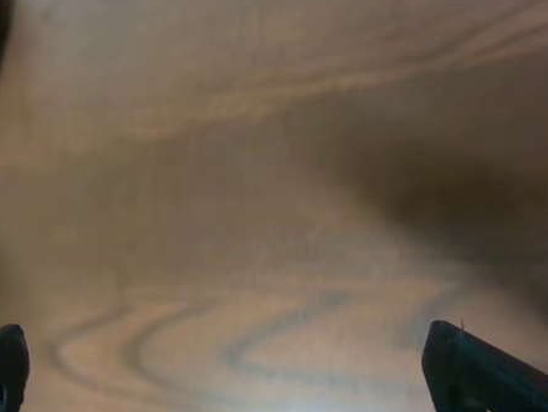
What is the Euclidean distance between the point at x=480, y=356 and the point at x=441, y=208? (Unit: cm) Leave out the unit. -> 25.3
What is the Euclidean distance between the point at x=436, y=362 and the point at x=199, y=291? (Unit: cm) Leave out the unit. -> 27.7
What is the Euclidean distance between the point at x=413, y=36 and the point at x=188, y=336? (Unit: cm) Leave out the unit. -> 32.6
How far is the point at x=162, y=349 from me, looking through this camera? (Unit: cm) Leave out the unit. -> 34.1
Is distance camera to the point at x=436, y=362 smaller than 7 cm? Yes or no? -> no
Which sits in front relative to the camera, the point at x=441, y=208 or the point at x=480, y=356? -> point at x=480, y=356
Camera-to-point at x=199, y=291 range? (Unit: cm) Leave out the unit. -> 34.9
